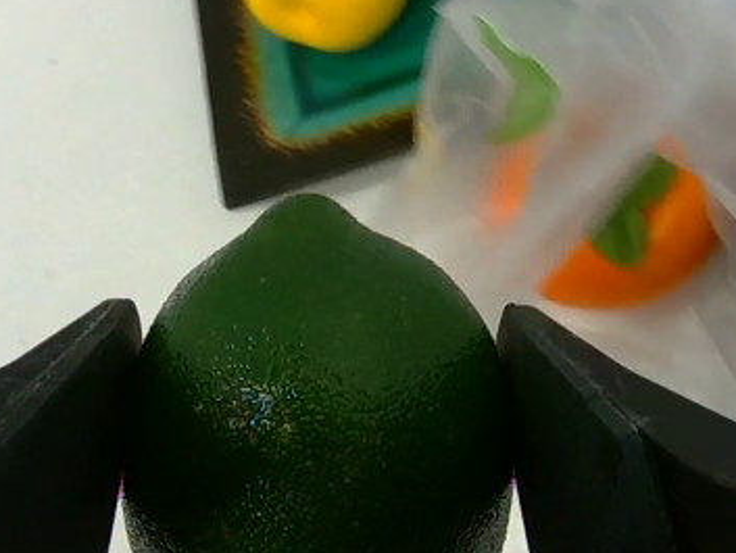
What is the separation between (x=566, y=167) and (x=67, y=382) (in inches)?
5.63

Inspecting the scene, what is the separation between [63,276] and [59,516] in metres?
0.361

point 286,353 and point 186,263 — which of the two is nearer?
point 286,353

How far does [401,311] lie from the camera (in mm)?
122

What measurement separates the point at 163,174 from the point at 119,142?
0.037 m

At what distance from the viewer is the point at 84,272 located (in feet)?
1.428

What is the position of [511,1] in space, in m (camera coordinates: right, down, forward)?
(0.038, -0.072, 0.213)

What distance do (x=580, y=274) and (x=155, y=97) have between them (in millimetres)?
256

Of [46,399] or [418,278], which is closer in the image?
[46,399]

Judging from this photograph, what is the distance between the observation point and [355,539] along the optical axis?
10.9cm

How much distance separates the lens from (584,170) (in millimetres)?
204

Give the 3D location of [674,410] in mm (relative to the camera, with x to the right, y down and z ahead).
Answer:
(35, 15, 96)

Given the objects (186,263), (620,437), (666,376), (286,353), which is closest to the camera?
(620,437)

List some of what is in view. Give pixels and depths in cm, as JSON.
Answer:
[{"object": "green fruit", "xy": [317, 418], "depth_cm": 11.0}, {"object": "tray", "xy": [222, 42], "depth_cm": 39.8}]

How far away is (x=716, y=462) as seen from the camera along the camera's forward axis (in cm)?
7.9

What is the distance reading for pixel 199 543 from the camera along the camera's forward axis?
113mm

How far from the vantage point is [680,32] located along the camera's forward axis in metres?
0.179

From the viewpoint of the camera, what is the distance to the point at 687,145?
193mm
